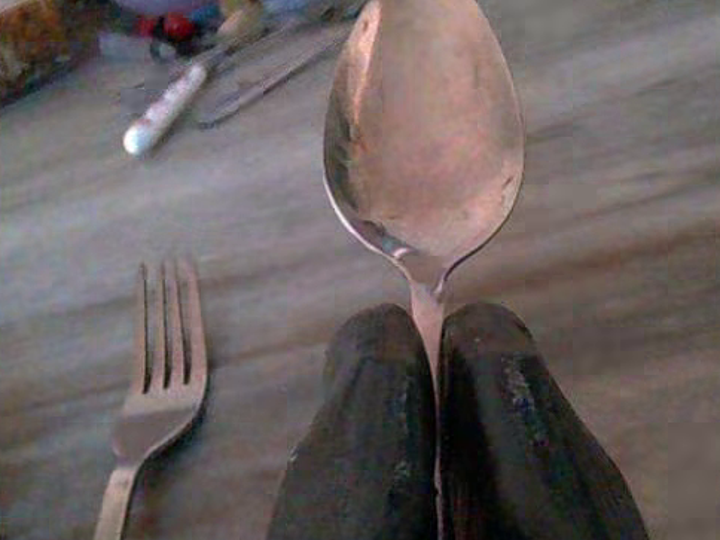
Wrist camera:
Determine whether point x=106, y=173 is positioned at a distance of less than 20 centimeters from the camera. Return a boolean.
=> False
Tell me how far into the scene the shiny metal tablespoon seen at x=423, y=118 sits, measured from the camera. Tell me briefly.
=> Maybe 12.1 centimeters.
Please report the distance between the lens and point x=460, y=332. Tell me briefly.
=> Somewhere near 9.0 centimeters.
